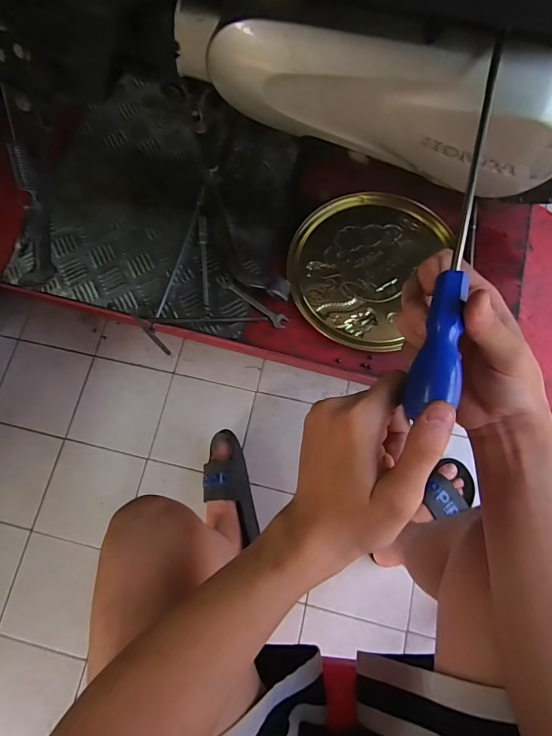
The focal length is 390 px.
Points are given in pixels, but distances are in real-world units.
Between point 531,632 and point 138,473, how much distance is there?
764mm

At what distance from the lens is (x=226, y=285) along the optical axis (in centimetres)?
61.0

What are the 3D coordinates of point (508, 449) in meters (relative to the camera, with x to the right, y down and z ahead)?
(0.164, 0.058, 0.278)

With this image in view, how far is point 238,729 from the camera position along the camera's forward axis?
31.4cm

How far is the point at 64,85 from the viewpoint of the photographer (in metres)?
0.39

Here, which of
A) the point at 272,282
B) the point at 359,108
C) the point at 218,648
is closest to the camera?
the point at 218,648

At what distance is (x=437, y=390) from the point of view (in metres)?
0.22

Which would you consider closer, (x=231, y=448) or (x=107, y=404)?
(x=231, y=448)

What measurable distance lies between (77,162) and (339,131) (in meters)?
0.55

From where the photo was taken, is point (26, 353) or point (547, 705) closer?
point (547, 705)

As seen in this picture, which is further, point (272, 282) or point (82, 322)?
point (82, 322)

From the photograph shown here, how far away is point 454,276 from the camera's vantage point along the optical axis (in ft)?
0.79

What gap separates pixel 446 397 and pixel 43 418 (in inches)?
37.28

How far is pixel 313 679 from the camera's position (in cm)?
39.6

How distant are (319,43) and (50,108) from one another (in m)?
0.28

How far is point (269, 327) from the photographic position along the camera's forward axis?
23.20 inches

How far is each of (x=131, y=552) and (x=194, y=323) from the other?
351 millimetres

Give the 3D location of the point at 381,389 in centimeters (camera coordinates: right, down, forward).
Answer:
(6.4, 1.3, 23.9)

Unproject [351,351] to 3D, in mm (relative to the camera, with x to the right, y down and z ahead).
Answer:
(109, -23, 570)

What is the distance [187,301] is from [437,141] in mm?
388

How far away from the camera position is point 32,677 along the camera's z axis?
786 millimetres

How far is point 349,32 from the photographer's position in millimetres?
303

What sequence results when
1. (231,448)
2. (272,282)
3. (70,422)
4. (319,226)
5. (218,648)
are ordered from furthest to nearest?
(70,422) > (231,448) > (319,226) > (272,282) > (218,648)
